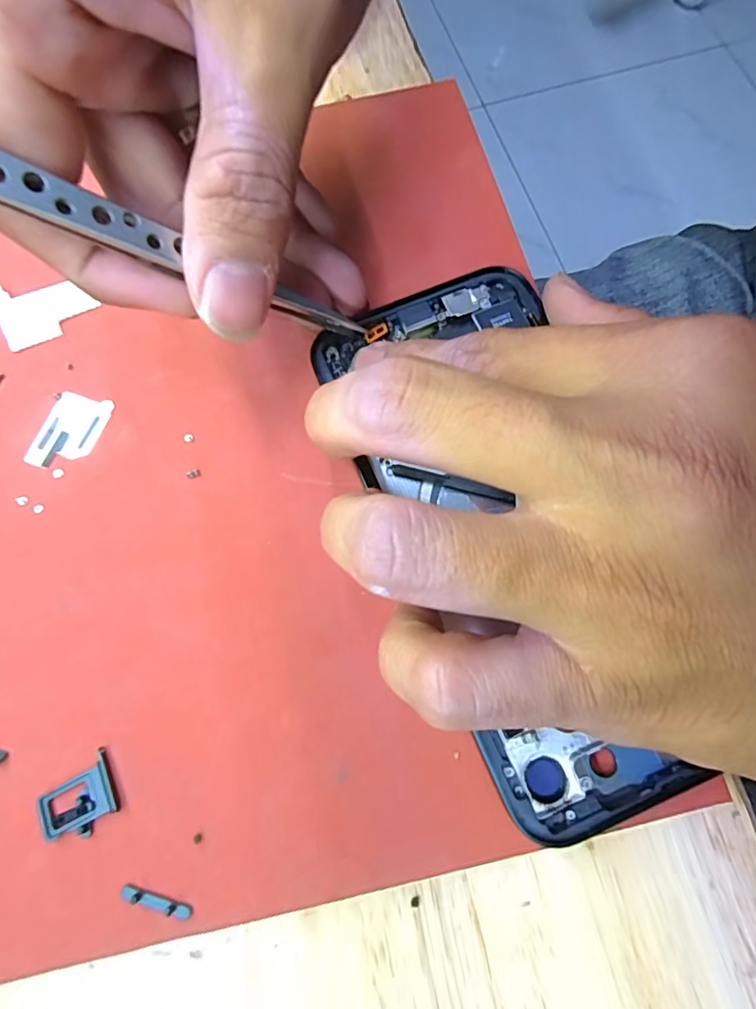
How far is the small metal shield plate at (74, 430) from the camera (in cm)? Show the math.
Edge pixels: (85, 396), (43, 468)
Real size ≈ 2.5 cm
Size in pixels = √((85 − 43)² + (468 − 396)²) = 83 px
Focal length ≈ 510 px
Depth = focal length × real size ÷ size in pixels = 510 × 2.5 ÷ 83 = 15.4 cm
